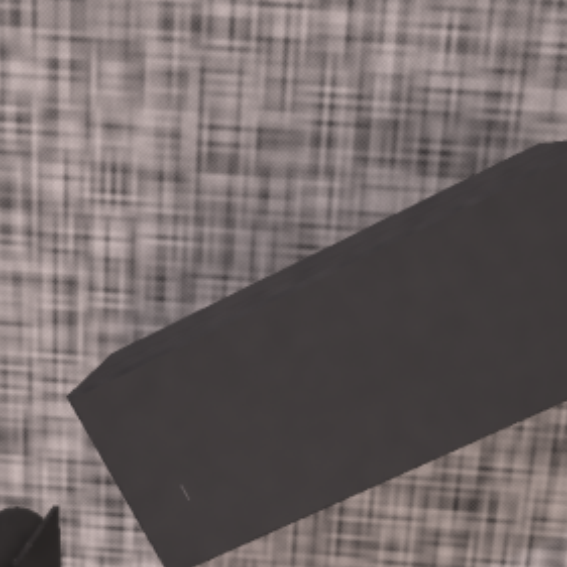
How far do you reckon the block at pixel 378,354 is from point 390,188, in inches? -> 1.9 inches
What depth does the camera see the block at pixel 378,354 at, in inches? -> 5.4 inches
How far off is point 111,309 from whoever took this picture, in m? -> 0.175 metres
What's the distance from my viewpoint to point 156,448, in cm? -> 14.2 centimetres
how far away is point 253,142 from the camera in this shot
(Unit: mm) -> 168 millimetres
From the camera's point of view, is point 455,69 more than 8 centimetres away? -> yes
